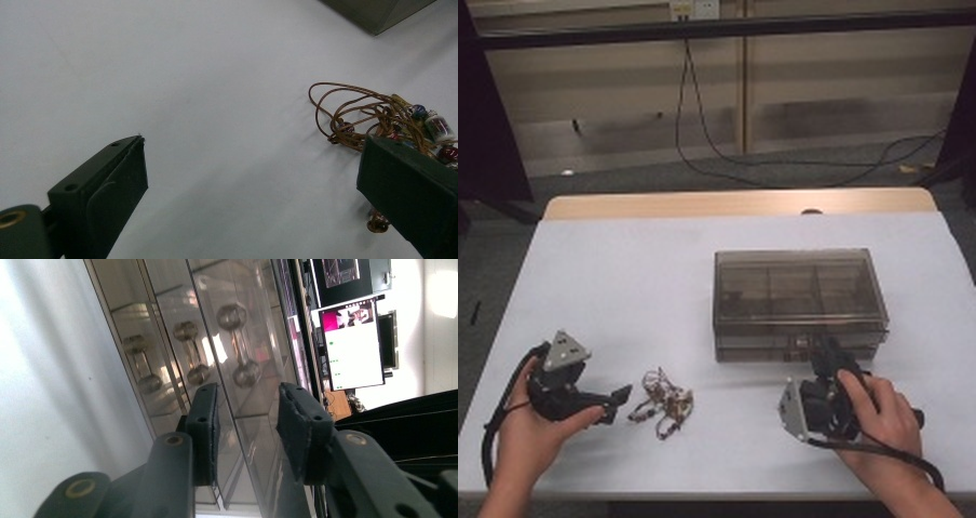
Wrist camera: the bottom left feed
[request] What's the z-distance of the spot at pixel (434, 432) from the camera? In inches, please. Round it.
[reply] 41 inches or so.
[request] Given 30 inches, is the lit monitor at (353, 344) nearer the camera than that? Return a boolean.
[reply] false
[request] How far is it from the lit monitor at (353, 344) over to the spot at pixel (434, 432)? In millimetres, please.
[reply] Somewhere around 670 millimetres.
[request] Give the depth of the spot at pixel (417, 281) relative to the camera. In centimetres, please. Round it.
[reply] Close to 294 centimetres.
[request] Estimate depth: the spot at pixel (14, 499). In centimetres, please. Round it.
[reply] The camera is 9 centimetres from the spot at pixel (14, 499).
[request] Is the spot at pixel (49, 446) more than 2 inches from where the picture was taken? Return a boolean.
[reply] true
